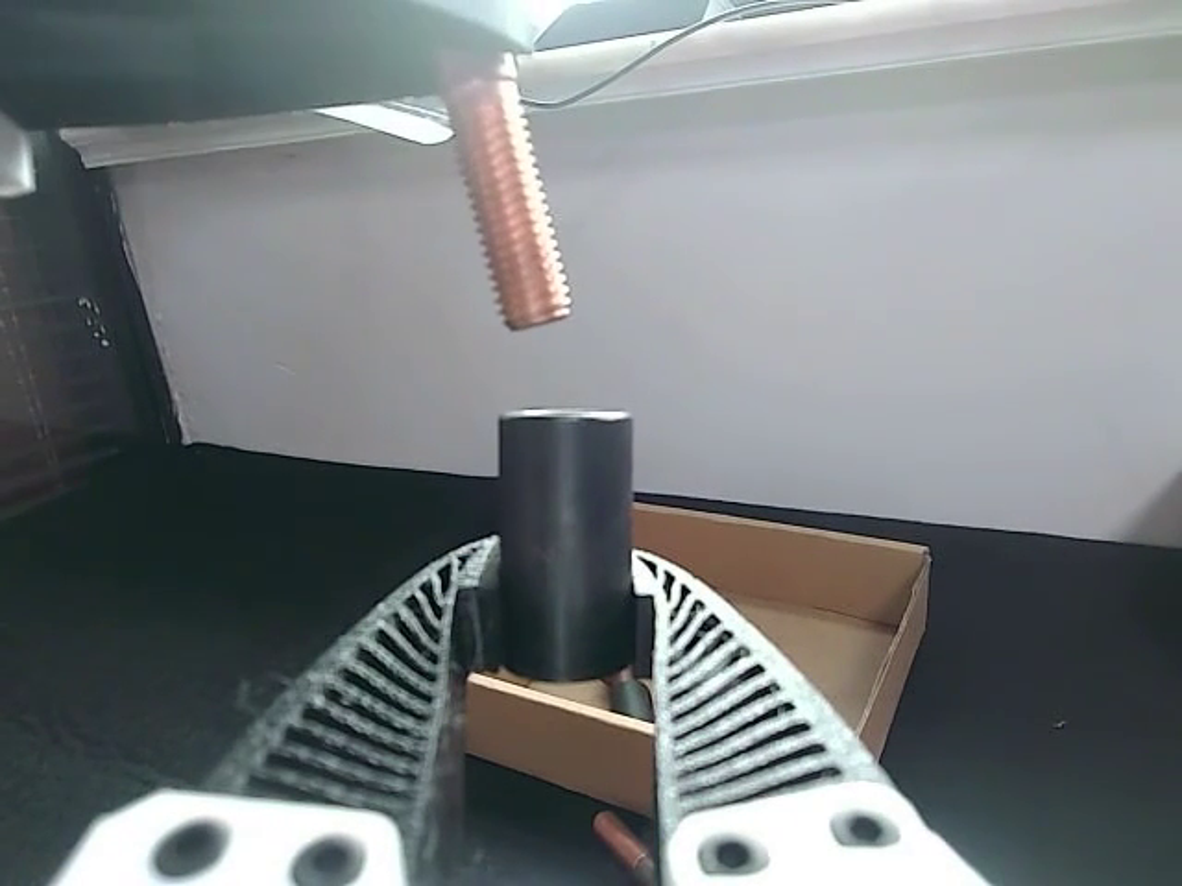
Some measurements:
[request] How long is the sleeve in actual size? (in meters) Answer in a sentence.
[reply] My estimate is 0.038 m.
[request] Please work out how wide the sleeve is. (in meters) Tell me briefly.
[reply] Roughly 0.019 m.
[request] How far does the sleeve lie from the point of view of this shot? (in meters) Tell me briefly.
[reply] Roughly 0.115 m.
